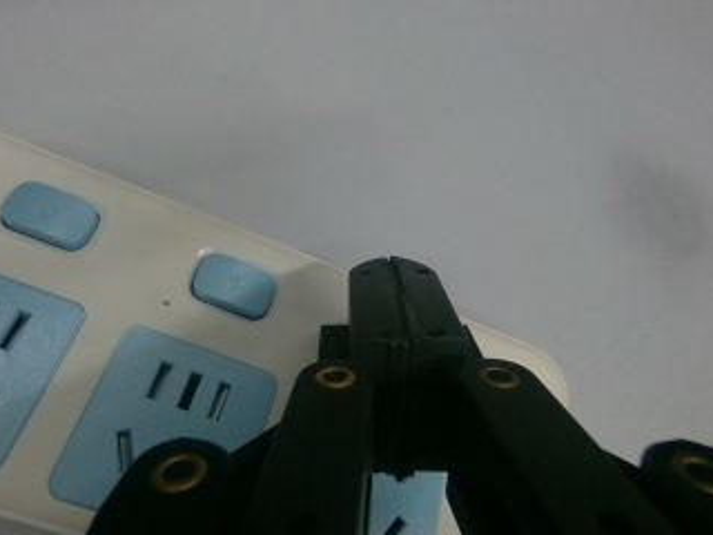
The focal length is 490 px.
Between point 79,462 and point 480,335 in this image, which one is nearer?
point 79,462

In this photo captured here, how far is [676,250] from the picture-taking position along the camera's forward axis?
0.215 meters

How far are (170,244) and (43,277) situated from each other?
0.026 metres

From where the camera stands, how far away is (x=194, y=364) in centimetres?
10.1

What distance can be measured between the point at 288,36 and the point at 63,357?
148 millimetres

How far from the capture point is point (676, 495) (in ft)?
0.180

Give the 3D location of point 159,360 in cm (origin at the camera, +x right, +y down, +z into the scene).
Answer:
(-4.1, 1.9, 9.9)

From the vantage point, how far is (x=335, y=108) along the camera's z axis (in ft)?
0.600

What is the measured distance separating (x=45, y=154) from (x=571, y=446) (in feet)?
0.394

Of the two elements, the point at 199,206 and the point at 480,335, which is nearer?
the point at 480,335

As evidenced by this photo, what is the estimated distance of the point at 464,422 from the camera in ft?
0.238

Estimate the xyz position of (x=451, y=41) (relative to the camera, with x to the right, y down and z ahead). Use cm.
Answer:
(4.3, -10.3, 22.1)

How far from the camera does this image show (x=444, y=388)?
0.080 meters

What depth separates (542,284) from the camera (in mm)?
182

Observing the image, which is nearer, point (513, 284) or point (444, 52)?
point (513, 284)

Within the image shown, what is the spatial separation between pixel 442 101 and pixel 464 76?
2.2 centimetres

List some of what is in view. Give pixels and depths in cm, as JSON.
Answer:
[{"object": "strip", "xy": [150, 324], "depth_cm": 10.1}, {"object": "blue button", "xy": [232, 284], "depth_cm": 11.0}]

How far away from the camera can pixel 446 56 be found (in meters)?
0.215
